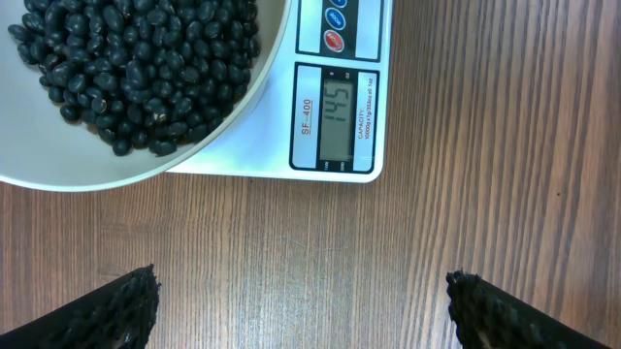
pointing at the white bowl at <56, 158>: required horizontal and vertical move
(Unit: inches) 5 to the left and 1 up
how far is the hand from the display at <335, 146> at the finger tips
(Unit: inches) Just the number. 5
What's the range from the camera to the scale at <309, 137>? (Unit: inches) Just the number. 8
